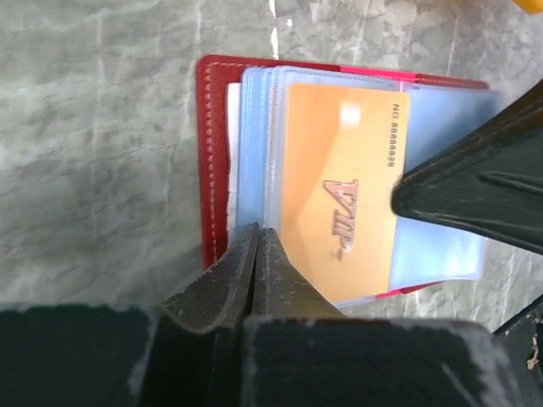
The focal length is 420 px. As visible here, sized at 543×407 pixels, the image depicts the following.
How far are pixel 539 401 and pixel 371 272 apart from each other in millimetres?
281

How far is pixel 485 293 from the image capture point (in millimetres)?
286

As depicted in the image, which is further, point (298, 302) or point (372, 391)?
point (298, 302)

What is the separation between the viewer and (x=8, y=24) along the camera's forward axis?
107 mm

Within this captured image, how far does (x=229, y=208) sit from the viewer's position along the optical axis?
0.490ft

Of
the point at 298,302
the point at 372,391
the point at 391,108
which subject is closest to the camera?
the point at 372,391

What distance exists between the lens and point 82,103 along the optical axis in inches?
4.73

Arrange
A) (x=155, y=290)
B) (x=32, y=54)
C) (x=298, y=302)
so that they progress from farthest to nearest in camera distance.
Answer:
(x=155, y=290) → (x=32, y=54) → (x=298, y=302)

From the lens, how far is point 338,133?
0.156 metres

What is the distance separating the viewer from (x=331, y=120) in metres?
0.154

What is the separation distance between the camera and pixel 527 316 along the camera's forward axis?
330 millimetres

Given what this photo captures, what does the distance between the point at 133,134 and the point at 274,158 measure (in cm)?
4.8

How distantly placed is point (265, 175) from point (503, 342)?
0.258 m

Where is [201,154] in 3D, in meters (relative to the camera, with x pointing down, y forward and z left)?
(-0.017, 0.143, 0.024)

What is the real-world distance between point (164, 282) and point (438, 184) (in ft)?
0.355

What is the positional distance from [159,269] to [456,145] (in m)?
0.123

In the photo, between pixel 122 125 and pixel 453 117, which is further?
pixel 453 117

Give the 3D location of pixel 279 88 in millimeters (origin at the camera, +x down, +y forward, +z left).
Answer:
(-40, 144, -3)

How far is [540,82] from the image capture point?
0.160 m

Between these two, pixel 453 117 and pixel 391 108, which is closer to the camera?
pixel 391 108

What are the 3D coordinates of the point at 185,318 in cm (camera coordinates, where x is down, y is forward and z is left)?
(1.9, 7.2, 1.5)

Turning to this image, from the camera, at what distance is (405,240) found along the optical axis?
7.30 inches

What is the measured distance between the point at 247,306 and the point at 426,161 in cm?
11.7
